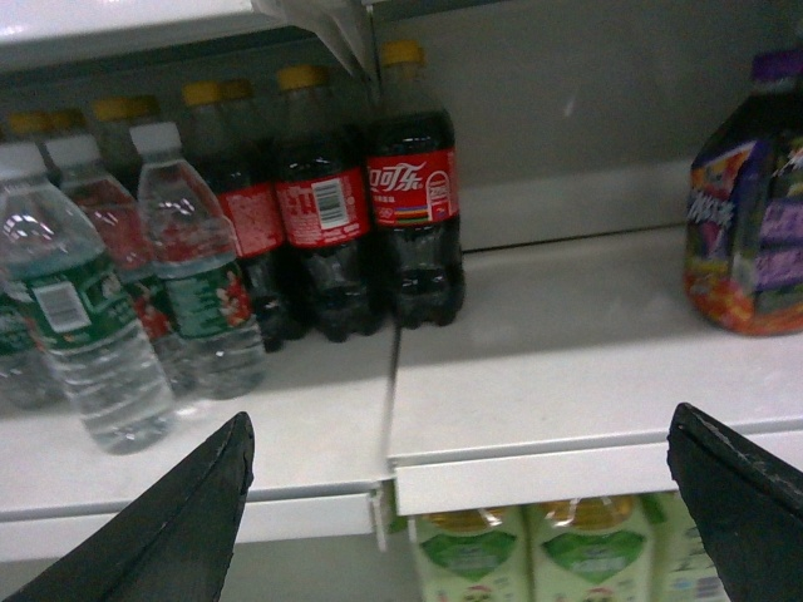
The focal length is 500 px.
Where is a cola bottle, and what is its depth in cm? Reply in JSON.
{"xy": [410, 137], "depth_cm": 40.3}
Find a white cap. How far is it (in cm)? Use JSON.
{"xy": [70, 151], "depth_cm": 35.7}
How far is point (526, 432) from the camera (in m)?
0.320
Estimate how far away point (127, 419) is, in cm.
36.4
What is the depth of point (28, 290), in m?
0.312
